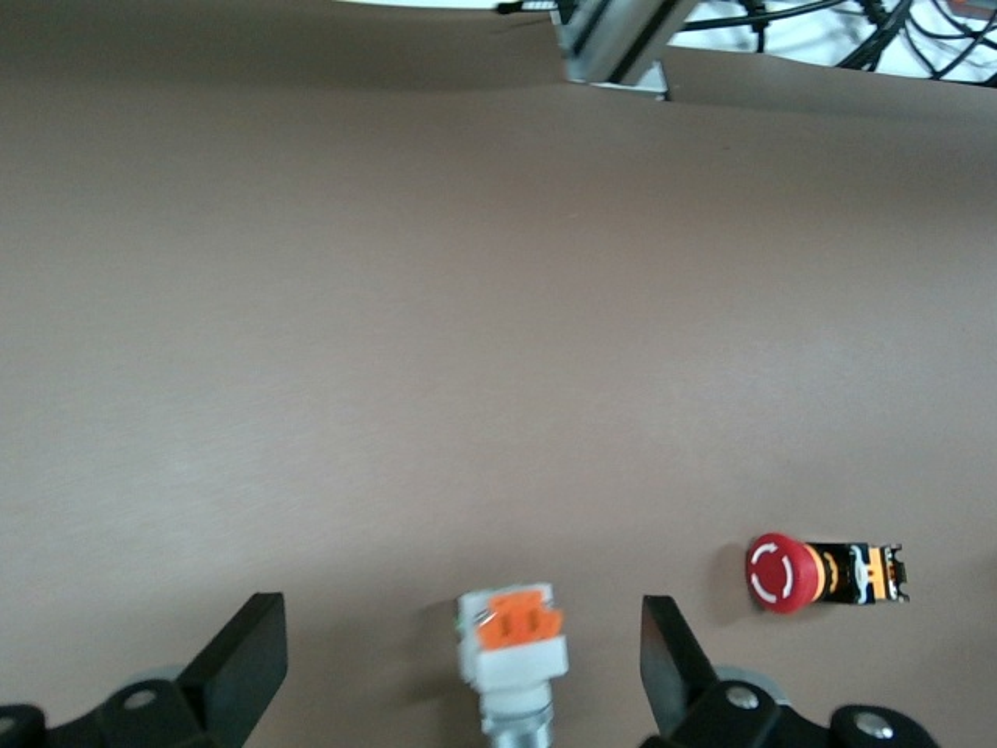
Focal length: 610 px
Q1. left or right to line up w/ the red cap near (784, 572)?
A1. right

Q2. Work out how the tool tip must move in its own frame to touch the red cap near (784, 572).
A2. right by 147 mm, down by 42 mm, forward by 125 mm

